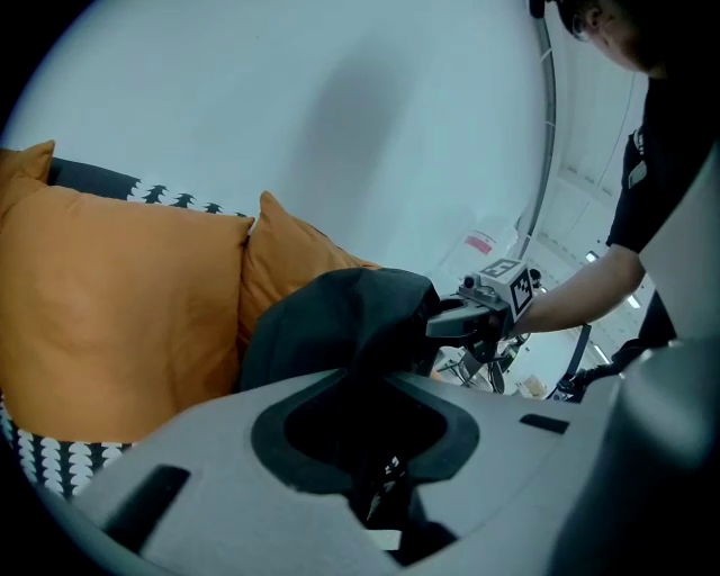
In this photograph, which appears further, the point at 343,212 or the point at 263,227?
the point at 343,212

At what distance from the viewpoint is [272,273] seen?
10.39 inches

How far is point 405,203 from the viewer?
0.58 metres

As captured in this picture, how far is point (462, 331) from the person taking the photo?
0.673 feet

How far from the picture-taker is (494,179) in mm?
758

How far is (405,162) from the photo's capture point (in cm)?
46.9

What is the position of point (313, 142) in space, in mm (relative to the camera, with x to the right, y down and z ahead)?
(-113, -362, 333)

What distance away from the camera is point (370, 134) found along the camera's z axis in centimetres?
36.7

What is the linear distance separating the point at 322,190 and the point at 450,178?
1.870 feet

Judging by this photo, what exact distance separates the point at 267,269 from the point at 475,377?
1527 mm

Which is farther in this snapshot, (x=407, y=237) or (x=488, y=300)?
(x=407, y=237)

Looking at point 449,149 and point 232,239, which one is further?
point 449,149

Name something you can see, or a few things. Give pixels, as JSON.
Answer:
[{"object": "dark fabric", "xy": [336, 322]}]

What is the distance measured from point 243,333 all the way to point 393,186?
58.4 cm

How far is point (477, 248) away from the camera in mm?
832

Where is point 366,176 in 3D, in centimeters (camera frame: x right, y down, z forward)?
(2.1, -33.3, 44.4)

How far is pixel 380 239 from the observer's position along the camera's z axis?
2.088 ft

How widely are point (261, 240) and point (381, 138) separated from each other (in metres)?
0.43
